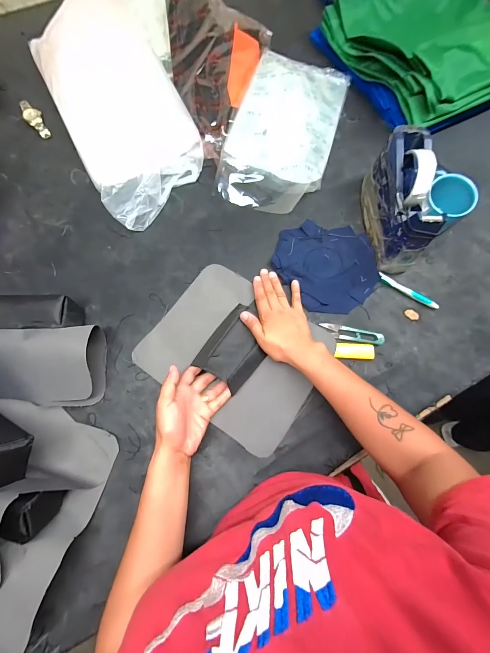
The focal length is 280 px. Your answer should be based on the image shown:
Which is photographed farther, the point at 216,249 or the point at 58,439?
the point at 216,249

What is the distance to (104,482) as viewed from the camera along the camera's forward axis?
15.51 inches

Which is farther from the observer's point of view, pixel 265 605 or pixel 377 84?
pixel 377 84

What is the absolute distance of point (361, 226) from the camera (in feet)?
1.726

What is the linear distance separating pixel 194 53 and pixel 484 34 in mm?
599

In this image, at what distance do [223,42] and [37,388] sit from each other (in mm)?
728

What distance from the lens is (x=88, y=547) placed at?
37.3cm

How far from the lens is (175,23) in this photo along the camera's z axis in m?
0.553

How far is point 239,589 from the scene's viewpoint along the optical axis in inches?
7.90

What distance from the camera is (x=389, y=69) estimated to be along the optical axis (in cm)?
56.1

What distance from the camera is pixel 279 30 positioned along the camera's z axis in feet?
2.285

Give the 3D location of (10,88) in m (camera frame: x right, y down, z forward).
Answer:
(-0.507, -0.515, 0.606)

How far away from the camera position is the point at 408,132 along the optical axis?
45.3cm

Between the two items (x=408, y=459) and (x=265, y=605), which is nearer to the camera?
(x=265, y=605)

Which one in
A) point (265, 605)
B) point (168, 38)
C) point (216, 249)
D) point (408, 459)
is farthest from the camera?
point (168, 38)

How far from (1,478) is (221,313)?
34.2 centimetres

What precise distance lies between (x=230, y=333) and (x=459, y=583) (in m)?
0.349

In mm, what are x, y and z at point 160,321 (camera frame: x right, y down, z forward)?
(-140, -8, 463)

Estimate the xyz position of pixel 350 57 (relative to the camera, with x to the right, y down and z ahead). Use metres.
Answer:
(0.232, -0.594, 0.617)

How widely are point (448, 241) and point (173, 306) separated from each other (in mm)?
525

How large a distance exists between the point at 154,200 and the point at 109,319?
0.238m

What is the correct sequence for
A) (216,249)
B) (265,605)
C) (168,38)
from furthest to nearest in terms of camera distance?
(168,38) → (216,249) → (265,605)

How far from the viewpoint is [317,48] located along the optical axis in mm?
653
